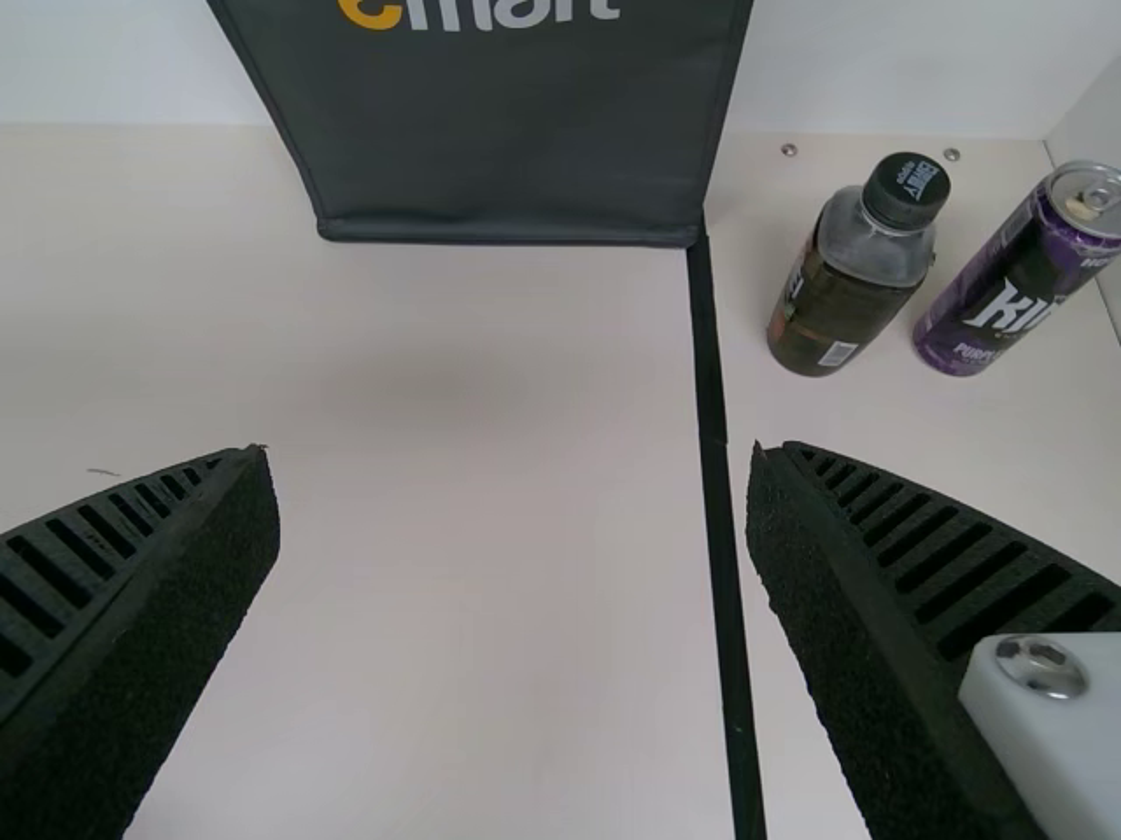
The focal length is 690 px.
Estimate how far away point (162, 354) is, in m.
0.497
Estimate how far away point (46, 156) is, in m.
0.577
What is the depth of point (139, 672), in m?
0.075
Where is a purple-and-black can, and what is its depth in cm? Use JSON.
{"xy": [1025, 270], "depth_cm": 39.4}
